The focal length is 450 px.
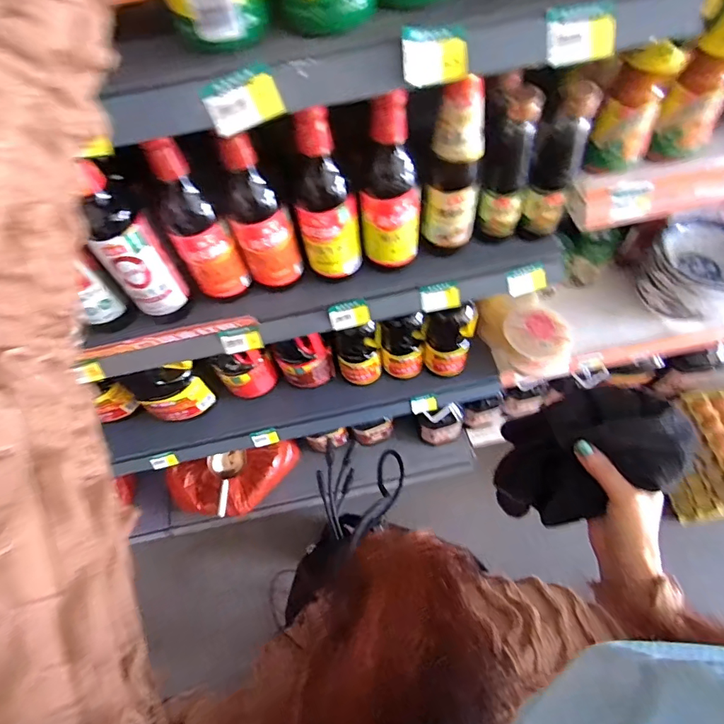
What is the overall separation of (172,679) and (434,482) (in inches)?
40.90

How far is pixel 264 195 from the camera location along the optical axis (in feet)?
1.588

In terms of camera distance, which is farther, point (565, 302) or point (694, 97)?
point (565, 302)

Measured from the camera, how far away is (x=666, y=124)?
51.8 cm

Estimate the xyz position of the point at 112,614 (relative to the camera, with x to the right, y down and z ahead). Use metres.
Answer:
(-0.088, 0.089, 0.158)

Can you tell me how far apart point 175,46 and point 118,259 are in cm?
22.3

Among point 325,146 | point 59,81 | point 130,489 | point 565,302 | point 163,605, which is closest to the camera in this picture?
point 59,81

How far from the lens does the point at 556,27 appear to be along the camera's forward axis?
0.325 metres

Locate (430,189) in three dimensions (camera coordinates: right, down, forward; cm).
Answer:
(8.0, -20.3, 52.9)

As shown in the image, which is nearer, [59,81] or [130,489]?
[59,81]

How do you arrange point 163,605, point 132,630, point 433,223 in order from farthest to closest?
point 163,605 > point 433,223 > point 132,630

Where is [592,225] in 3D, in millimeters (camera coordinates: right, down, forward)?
(283, -168, 553)

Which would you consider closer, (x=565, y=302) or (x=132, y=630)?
(x=132, y=630)

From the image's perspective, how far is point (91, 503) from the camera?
0.168 m

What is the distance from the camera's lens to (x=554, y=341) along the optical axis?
33.79 inches

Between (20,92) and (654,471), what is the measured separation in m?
0.456

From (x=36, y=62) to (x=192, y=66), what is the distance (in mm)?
217

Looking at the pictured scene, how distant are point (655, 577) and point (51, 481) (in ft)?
1.400

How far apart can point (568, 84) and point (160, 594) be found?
1680 millimetres

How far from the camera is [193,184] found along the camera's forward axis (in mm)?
460

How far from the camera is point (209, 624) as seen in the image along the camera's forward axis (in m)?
1.499

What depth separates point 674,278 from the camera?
0.875 meters

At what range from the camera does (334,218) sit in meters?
0.499
